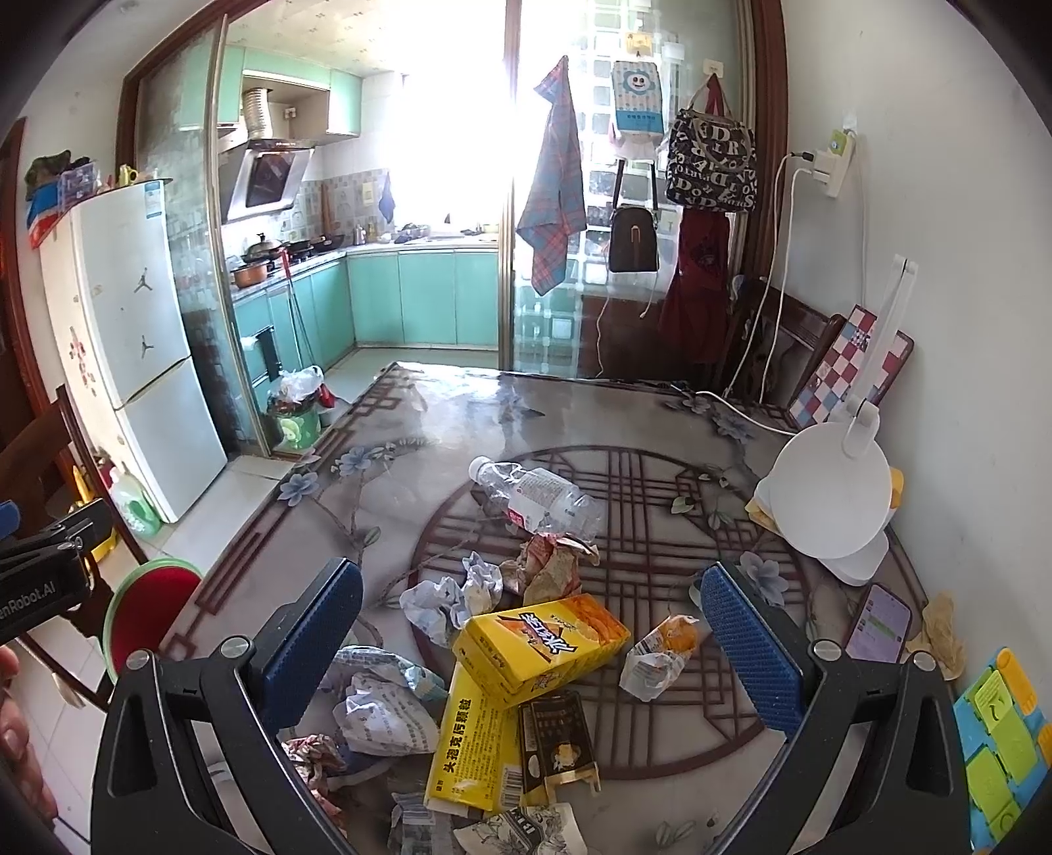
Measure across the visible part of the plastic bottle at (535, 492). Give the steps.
Real size ≈ 6.4 cm
Endpoints: (520, 525), (547, 470)
Apparent size = sqrt((547 - 520)^2 + (525 - 470)^2) = 61 px
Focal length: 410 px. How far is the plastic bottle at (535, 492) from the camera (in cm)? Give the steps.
Depth = focal length * real size / apparent size = 410 * 6.4 / 61 = 43.0 cm
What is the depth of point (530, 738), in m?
0.228
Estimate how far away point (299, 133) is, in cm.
197.3
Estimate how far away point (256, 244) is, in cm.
185.1
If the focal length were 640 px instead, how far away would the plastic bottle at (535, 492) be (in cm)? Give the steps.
Depth = focal length * real size / apparent size = 640 * 6.4 / 61 = 67.1 cm
